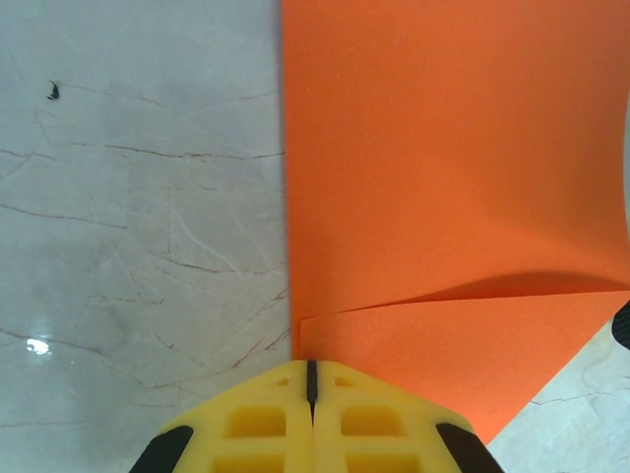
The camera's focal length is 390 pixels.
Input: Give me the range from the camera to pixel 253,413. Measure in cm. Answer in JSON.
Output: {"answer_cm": 7.2}
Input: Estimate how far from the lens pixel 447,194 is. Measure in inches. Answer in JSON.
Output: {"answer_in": 3.6}
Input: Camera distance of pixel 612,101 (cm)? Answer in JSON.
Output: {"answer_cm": 10.1}
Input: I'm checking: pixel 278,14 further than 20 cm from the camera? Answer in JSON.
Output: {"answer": false}
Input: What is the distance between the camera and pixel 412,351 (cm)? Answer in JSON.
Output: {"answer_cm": 9.9}
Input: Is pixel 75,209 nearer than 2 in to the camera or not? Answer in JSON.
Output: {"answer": false}
